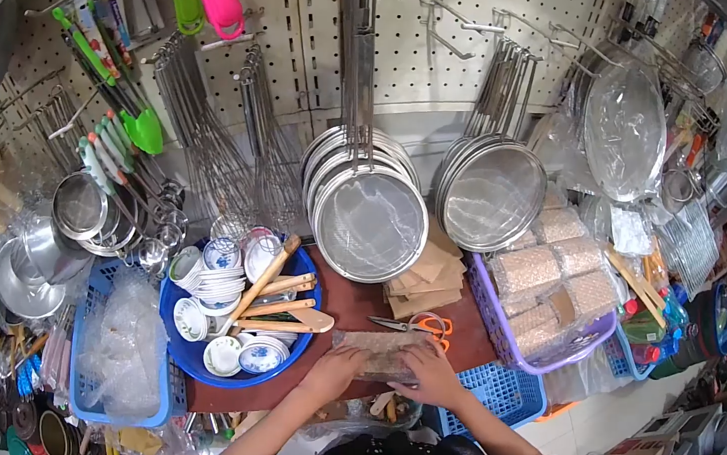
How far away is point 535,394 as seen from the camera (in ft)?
2.910

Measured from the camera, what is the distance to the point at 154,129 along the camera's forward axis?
36.6 cm

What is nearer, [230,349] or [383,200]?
[383,200]

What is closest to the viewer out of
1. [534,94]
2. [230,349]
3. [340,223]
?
[340,223]

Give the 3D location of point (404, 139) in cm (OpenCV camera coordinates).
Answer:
(8.4, -18.2, 61.8)

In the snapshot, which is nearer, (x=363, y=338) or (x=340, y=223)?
(x=340, y=223)

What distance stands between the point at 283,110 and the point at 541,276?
565 mm

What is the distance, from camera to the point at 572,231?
0.605 meters

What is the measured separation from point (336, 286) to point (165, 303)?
1.307 ft

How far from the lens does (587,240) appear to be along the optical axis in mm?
585

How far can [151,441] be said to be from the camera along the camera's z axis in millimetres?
638

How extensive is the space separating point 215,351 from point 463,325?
0.558 m

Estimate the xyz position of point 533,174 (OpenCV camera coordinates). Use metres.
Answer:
(0.318, -0.102, 0.509)

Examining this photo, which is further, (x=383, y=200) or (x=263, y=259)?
(x=263, y=259)

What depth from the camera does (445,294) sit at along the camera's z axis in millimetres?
665

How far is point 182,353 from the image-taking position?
0.514m

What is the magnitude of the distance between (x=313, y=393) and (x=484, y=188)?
0.453 metres

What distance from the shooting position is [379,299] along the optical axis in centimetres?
72.0

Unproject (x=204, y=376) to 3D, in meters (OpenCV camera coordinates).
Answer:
(-0.315, 0.292, 0.498)

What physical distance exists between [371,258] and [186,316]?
0.417 metres

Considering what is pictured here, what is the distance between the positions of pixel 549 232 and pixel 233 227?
678 mm

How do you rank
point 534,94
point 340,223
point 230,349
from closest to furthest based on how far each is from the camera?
point 340,223 < point 534,94 < point 230,349

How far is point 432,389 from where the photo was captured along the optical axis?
458 mm
